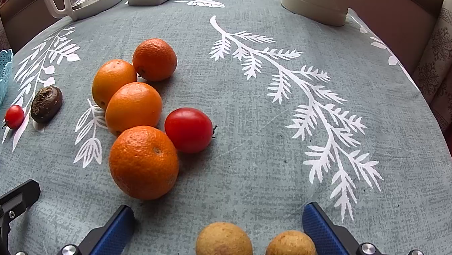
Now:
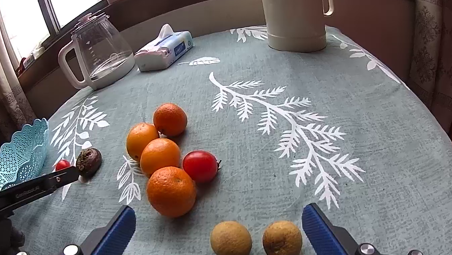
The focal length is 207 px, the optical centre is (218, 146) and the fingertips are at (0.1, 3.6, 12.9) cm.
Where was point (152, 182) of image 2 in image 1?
[119, 149]
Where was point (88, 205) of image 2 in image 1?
[38, 162]
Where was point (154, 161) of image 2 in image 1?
[126, 113]
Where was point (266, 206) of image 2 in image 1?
[271, 202]
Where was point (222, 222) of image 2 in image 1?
[216, 223]
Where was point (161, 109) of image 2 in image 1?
[146, 44]
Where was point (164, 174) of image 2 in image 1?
[137, 139]
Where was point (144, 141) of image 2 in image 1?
[116, 84]
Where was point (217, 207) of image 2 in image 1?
[206, 193]
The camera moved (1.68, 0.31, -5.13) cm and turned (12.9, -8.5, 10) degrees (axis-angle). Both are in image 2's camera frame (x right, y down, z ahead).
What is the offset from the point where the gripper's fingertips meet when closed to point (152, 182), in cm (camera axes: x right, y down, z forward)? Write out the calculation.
Match in image 1: (119, 149)
Lens distortion: small
Without the rotation = (119, 149) rotated by (-12.9, 8.5, -10) degrees = (158, 209)
Disparity in y = 209 - 182 = 27 px
Pixels from centre = 209 - 146 = 63 px
Depth = (focal length * move down - pixels from centre * move ahead) / disparity = (207 * 0.31 - 63 * (-5.13)) / 27 = (64.17 - (-323.19)) / 27 = 387.36 / 27 = 14.3 cm
Right of the camera ~ -4.8 cm
Down from the camera ~ 2.6 cm
Offset = (right, down, depth) - fingertips = (-4.8, 2.6, 14.3) - (0.1, 3.6, 12.9) = (-4.9, -1.0, 1.4) cm
Between the fingers? no
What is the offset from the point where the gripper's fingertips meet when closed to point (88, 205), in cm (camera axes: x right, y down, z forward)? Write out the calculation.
Match in image 1: (38, 162)
Lens distortion: noticeable, but triangulation still works here
Without the rotation = (38, 162) rotated by (-12.9, 8.5, -10) degrees = (87, 233)
Disparity in y = 233 - 205 = 28 px
Pixels from centre = 233 - 146 = 87 px
Depth = (focal length * move down - pixels from centre * move ahead) / disparity = (207 * 0.31 - 87 * (-5.13)) / 28 = (64.17 - (-446.31)) / 28 = 510.48 / 28 = 18.2 cm
Right of the camera ~ -13.8 cm
Down from the camera ~ 6.3 cm
Offset = (right, down, depth) - fingertips = (-13.8, 6.3, 18.2) - (0.1, 3.6, 12.9) = (-13.9, 2.7, 5.3) cm
Between the fingers? no
